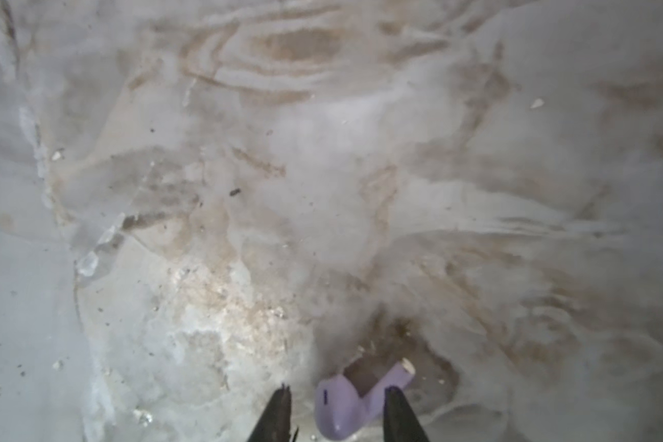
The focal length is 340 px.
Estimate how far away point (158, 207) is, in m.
0.114
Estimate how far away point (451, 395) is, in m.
0.107
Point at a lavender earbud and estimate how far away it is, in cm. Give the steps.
Pixel: (343, 411)
Edges: (315, 418), (415, 368)
Size in pixels = √((415 − 315)² + (418 − 368)²) = 112 px
Real size ≈ 3.4 cm
Depth = focal length × real size ÷ size in pixels = 340 × 3.4 ÷ 112 = 10.3 cm
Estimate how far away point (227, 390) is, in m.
0.114
